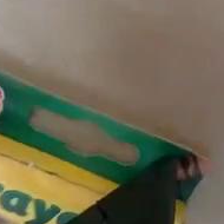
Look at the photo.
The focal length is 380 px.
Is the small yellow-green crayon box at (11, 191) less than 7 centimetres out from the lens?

No

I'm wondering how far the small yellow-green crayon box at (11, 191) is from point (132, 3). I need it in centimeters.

I get 5.8 centimetres.

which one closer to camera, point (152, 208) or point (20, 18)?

Point (152, 208) is nearer the lens.

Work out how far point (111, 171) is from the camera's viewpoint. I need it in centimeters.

11.0 centimetres.

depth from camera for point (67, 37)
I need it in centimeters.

Roughly 10.4 centimetres from the viewpoint.

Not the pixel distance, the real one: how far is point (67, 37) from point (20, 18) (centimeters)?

They're about 1.2 centimetres apart.

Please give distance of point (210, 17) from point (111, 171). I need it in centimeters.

Roughly 5.0 centimetres in a straight line.

